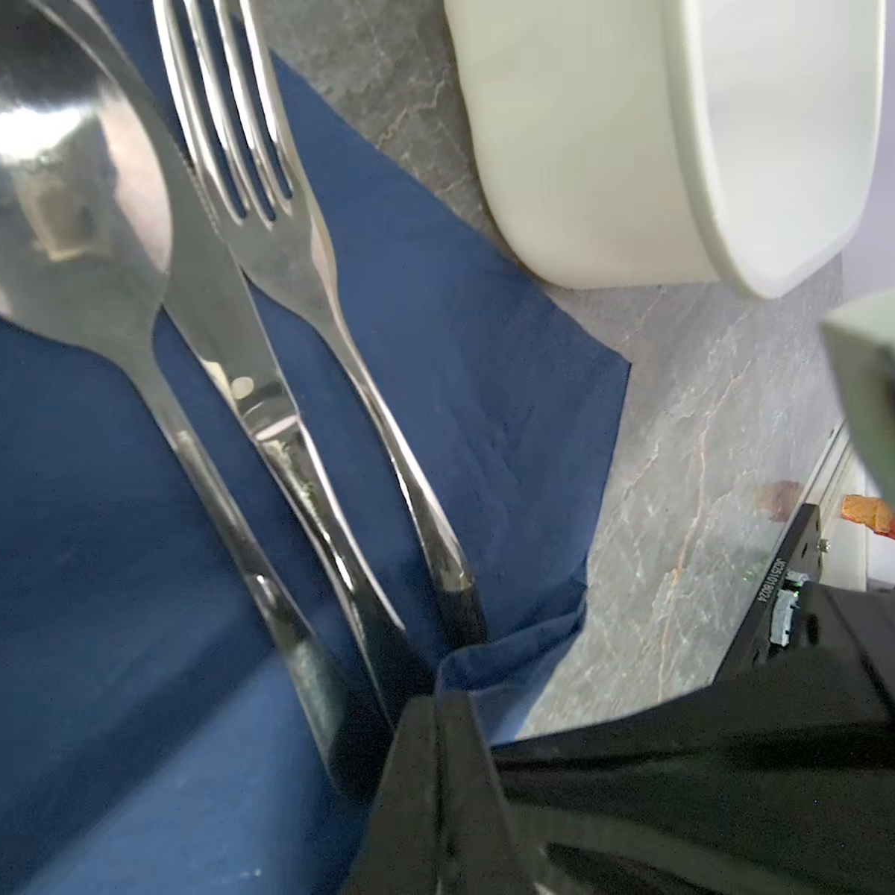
From the camera's viewpoint, on which side of the fork at pixel [272, 228] is the spoon at pixel [24, 172] not located: left or right?
right
Taking horizontal pixel position as a number rising toward the right, does the fork at pixel [272, 228] score lower than the spoon at pixel [24, 172]?
no
